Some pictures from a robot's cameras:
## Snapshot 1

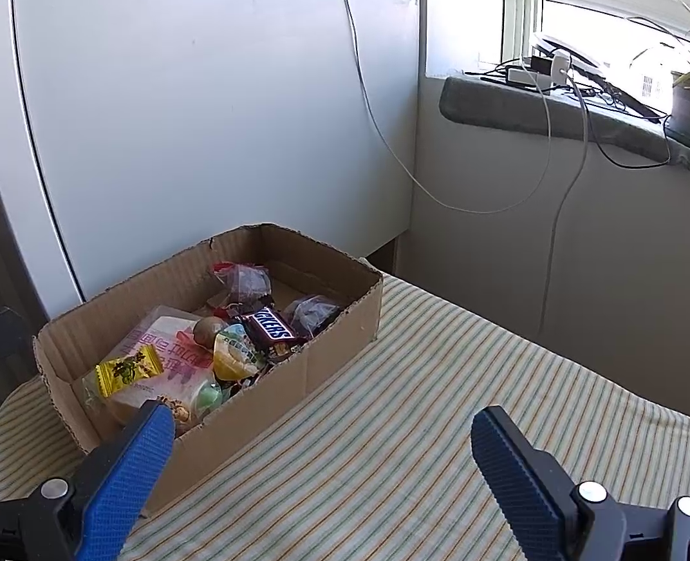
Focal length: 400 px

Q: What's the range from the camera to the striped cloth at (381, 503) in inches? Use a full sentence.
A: The camera is separated from the striped cloth at (381, 503) by 8.7 inches.
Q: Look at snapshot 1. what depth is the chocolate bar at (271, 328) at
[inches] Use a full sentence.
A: The scene depth at the chocolate bar at (271, 328) is 11.3 inches.
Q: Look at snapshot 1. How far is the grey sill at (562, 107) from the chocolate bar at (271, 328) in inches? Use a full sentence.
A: As the crow flies, the grey sill at (562, 107) to the chocolate bar at (271, 328) is 21.4 inches.
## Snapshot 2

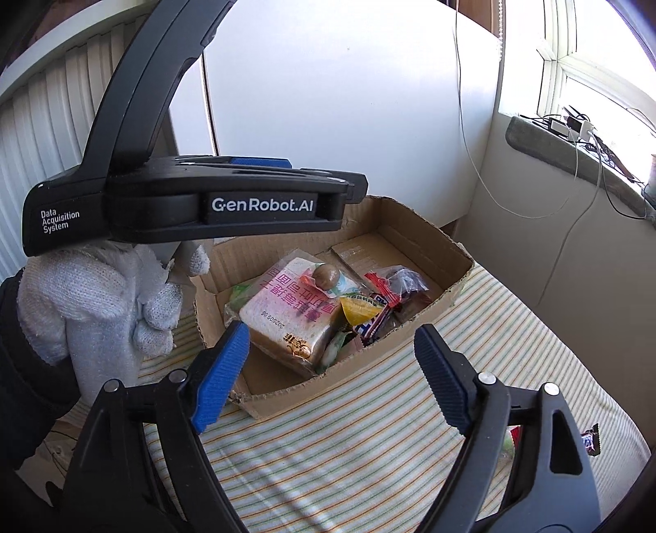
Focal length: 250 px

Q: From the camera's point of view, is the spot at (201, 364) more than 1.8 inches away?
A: Yes
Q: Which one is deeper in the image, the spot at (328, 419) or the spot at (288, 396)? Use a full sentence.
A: Between the spot at (288, 396) and the spot at (328, 419), the more distant from the lens is the spot at (328, 419).
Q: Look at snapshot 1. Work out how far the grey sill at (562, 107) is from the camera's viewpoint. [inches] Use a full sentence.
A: The estimated depth of the grey sill at (562, 107) from the camera is 20.0 inches.
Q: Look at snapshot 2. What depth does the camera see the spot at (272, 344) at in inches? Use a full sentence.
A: The estimated depth of the spot at (272, 344) from the camera is 7.5 inches.
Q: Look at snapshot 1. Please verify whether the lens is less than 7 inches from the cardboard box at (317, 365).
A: No
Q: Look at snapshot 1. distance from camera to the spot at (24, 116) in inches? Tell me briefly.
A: The spot at (24, 116) sits 8.3 inches from the camera.
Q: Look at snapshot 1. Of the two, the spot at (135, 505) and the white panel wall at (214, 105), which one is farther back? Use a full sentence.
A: For the spot at (135, 505) versus the white panel wall at (214, 105), the deeper object is the white panel wall at (214, 105).
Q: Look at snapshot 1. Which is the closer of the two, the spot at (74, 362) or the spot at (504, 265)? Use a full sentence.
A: Of the spot at (504, 265) and the spot at (74, 362), the one nearer the lens is the spot at (74, 362).
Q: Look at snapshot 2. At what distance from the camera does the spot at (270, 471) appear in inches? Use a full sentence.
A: The spot at (270, 471) lies at roughly 5.5 inches from the camera.
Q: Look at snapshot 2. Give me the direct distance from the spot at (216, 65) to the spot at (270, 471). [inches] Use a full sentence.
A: Measured in 3D, the distance from the spot at (216, 65) to the spot at (270, 471) is 14.1 inches.
